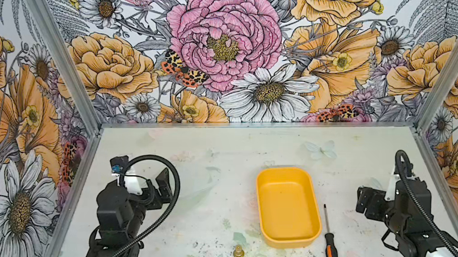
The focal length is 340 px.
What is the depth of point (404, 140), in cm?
121.1
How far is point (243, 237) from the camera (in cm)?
96.3
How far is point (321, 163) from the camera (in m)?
1.142
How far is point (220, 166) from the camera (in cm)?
112.1
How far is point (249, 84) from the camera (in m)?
1.150
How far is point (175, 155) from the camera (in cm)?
115.0
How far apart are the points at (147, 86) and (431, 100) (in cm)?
96.5
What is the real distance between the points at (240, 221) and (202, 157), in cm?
27.5
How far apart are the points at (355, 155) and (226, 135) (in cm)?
45.3
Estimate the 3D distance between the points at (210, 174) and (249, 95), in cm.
30.8
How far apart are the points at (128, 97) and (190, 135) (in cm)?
25.0
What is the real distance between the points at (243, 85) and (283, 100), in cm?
15.6
